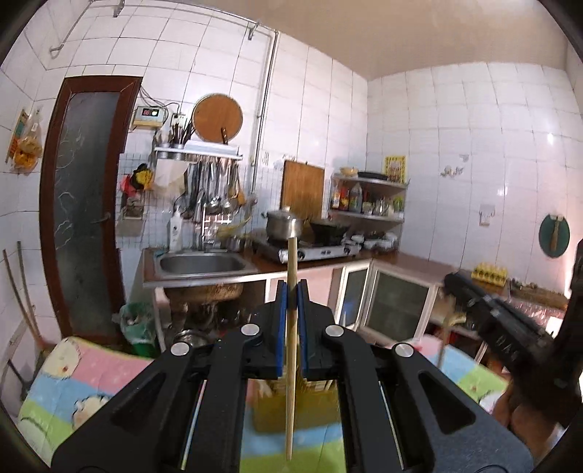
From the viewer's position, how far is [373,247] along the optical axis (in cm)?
196.0

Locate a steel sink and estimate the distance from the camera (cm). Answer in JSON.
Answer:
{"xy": [204, 264], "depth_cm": 113.8}

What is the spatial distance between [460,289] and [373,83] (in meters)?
2.862

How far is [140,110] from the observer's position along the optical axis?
101.2 centimetres

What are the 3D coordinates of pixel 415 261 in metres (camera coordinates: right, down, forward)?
(1.042, 0.253, 1.675)

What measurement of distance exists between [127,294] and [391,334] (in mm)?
1948

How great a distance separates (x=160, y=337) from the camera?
0.846 meters

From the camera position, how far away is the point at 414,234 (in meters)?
1.908

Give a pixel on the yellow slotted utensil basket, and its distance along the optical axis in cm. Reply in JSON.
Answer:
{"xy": [277, 411], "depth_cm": 24.7}

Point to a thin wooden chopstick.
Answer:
(290, 382)

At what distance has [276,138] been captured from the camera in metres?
1.666

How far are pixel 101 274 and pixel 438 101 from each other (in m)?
3.137

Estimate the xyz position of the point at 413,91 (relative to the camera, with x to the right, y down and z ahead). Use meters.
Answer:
(1.283, -1.484, 1.775)

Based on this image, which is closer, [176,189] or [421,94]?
[176,189]

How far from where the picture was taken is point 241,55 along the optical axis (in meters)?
1.332

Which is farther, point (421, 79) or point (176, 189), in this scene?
point (421, 79)

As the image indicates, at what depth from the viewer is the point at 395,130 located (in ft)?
6.619

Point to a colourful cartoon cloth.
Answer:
[69,386]

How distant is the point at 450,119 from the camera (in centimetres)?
150.6

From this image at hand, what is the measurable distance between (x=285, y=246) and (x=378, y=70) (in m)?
2.252

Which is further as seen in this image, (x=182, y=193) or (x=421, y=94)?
(x=421, y=94)
